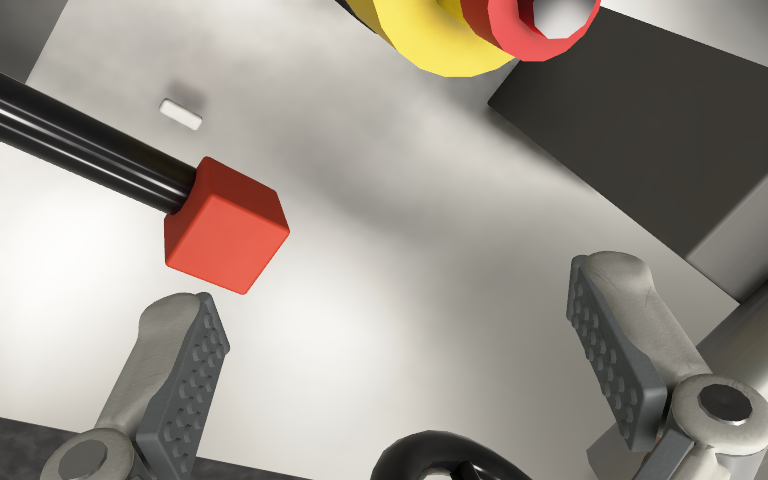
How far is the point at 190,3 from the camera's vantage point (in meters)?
0.293

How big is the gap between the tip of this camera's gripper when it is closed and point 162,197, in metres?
0.140

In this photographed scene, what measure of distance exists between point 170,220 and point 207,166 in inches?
1.09

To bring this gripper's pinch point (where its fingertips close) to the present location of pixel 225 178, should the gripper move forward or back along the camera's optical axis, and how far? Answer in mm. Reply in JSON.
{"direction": "forward", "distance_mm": 109}

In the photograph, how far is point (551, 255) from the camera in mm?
471

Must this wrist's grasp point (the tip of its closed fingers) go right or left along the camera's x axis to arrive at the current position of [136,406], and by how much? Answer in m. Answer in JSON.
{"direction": "left", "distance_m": 0.041}

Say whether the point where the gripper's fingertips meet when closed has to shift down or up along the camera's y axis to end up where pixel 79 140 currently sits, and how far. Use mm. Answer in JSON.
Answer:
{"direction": "up", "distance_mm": 47}

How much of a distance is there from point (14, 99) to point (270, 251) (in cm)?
9.9

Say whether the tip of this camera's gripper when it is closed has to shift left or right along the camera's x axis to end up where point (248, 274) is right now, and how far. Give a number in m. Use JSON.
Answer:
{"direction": "left", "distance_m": 0.055}

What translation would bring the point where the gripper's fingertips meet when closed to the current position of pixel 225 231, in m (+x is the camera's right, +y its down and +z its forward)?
(-0.061, -0.015, 0.099)

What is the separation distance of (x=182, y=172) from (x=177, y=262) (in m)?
0.036

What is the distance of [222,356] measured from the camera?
0.387ft

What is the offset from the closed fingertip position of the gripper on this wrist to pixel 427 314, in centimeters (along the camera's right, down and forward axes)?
(3.2, 4.6, 34.3)

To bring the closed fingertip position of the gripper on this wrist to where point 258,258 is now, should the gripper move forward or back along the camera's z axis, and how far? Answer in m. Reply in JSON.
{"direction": "forward", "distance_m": 0.110}

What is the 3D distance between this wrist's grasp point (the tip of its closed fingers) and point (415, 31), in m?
0.107

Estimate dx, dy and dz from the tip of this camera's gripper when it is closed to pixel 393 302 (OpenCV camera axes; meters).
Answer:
(0.005, 0.035, 0.325)

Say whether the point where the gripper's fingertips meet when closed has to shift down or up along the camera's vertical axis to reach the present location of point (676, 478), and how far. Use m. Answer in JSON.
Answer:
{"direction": "down", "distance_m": 0.018}

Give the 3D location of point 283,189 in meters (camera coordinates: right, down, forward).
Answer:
(-0.062, -0.031, 0.365)

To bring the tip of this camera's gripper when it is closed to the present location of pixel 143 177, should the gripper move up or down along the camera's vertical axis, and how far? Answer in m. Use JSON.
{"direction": "up", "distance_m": 0.035}

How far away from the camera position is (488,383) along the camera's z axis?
535 mm
